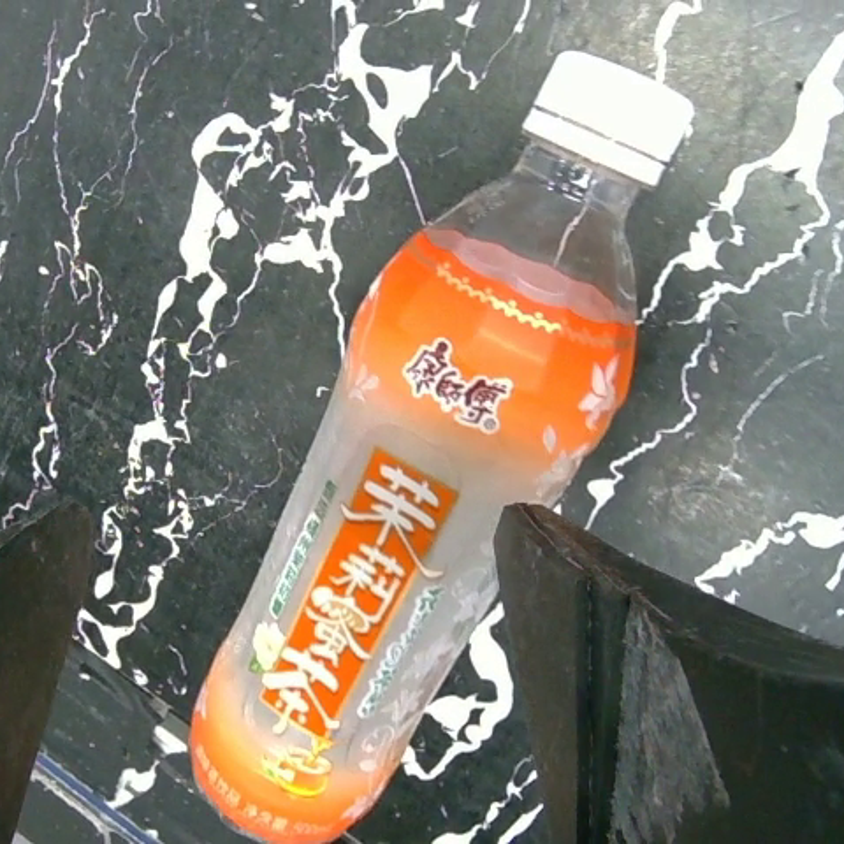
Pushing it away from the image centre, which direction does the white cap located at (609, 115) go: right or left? right
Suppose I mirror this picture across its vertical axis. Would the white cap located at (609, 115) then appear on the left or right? left
